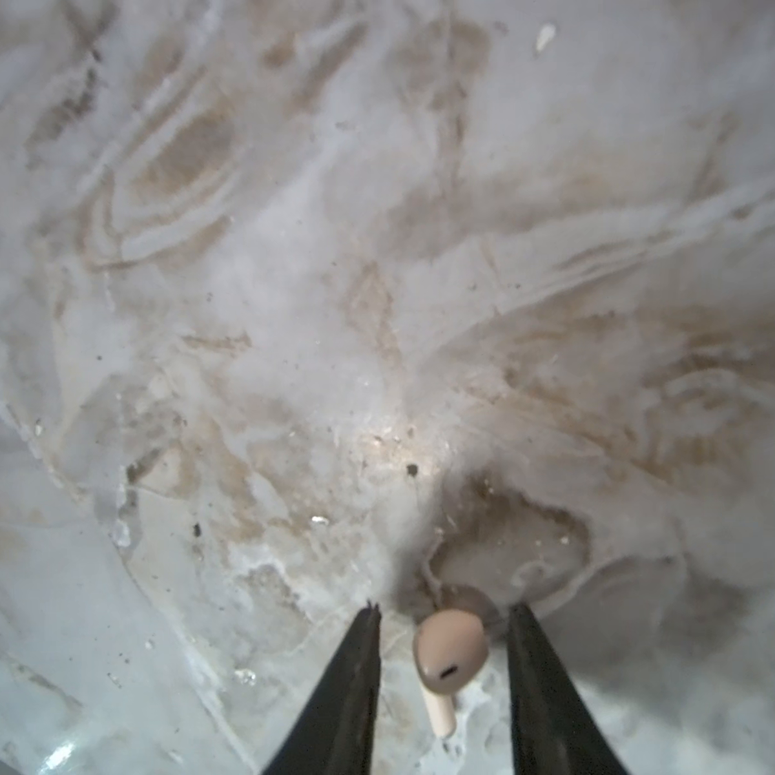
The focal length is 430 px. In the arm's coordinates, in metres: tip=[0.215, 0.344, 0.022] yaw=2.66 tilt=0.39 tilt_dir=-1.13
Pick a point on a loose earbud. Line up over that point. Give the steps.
Loose earbud: pixel (449, 654)
Where the gripper would land: (439, 630)
Gap right in the picture: about 0.002 m
Gap up in the picture: about -0.004 m
Picture right, in the arm's axes = (cos(yaw), sin(yaw)) = (cos(2.66), sin(2.66)) = (-0.886, 0.463)
Picture up, in the arm's axes = (-sin(yaw), cos(yaw)) = (-0.463, -0.886)
Move = gap right * picture right + gap up * picture up = 0.002 * (-0.886, 0.463) + (-0.004) * (-0.463, -0.886) = (0.000, 0.004) m
Target = tip + move = (0.215, 0.344) + (0.000, 0.004) = (0.215, 0.348) m
Distance to move = sqrt(0.000^2 + 0.004^2) = 0.004 m
Lined up before moving (within 0.02 m)? 0.004 < 0.02, so yes
